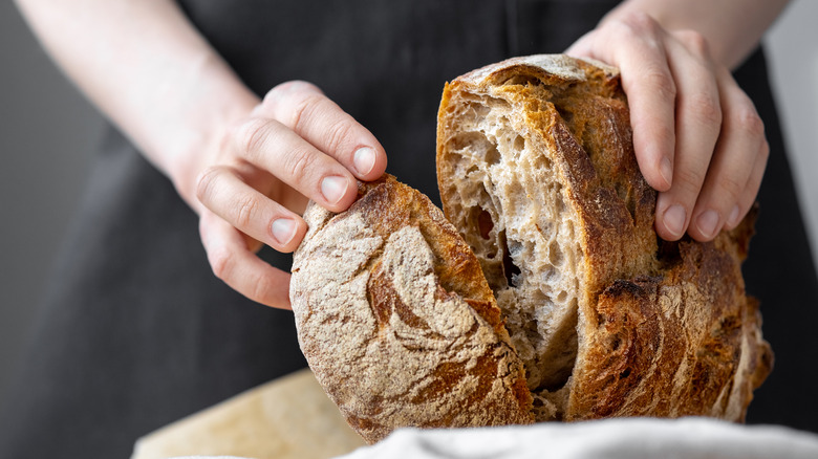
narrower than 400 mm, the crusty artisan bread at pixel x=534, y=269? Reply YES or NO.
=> YES
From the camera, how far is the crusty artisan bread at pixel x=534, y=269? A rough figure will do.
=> 45 cm
